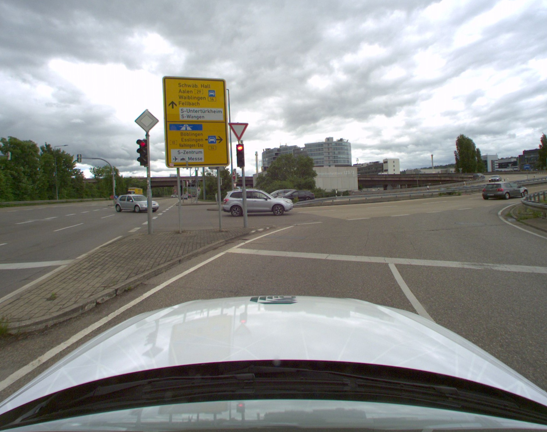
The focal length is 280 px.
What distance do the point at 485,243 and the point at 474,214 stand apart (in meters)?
8.53

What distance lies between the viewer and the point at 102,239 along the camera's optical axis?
31.9 ft

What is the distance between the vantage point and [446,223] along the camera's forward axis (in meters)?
11.9

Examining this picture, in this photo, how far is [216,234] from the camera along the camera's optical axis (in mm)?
9180

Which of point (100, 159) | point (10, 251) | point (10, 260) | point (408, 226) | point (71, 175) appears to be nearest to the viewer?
point (10, 260)

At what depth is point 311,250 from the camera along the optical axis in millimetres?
7048

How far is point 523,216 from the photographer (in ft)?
41.0

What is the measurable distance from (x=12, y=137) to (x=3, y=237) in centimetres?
4376

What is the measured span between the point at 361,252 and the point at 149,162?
7.62 meters

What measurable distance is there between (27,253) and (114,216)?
41.3ft

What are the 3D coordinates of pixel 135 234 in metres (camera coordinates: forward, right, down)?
(10.11, -4.99, 0.63)

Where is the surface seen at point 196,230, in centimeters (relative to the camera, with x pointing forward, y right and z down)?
(1083, -298, 53)

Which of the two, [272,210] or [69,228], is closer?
[69,228]

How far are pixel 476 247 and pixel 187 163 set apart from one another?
29.8 ft

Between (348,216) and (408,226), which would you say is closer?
(408,226)

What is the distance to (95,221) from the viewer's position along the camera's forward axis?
15950 millimetres

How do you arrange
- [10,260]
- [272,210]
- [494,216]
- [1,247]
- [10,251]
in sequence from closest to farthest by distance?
[10,260], [10,251], [1,247], [494,216], [272,210]

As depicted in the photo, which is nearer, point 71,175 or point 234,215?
point 234,215

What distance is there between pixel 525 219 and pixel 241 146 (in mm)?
11947

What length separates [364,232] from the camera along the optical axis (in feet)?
32.2

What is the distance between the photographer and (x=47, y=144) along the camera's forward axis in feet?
166

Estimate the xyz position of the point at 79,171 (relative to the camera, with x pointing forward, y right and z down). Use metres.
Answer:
(64.83, -45.80, -10.46)

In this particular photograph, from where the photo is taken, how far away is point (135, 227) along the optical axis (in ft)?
42.5
